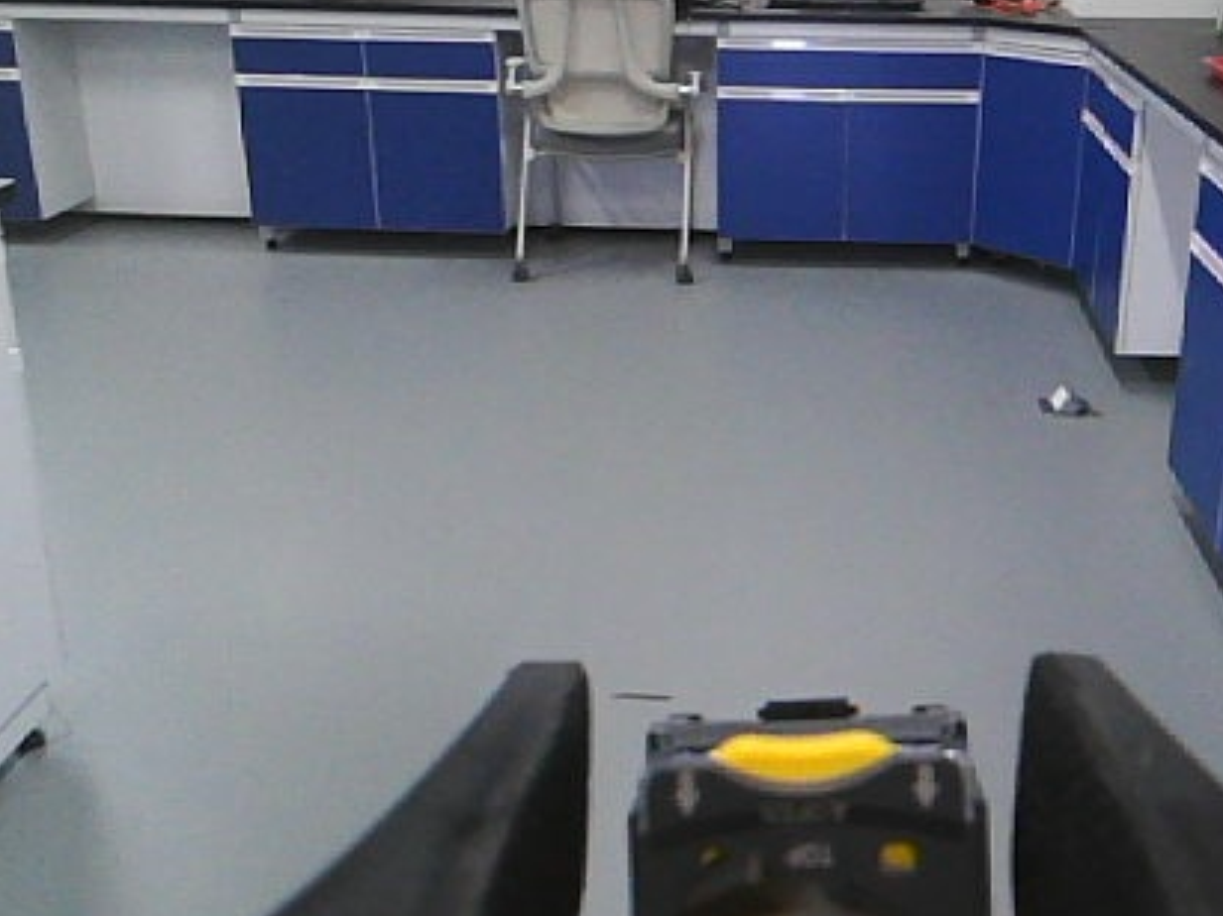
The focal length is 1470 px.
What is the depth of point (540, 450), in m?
3.08
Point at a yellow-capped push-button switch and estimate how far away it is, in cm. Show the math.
Location: (757, 753)
Opposite edges: (715, 760), (894, 754)
Span in pixels = √((894 - 715)² + (760 - 754)²) = 179 px
Physical span ≈ 1.4 cm
Distance from the camera = focal length × physical span / span in pixels = 1470 × 1.4 / 179 = 11.5 cm
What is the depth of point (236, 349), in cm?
368.2
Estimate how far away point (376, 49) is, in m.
4.37
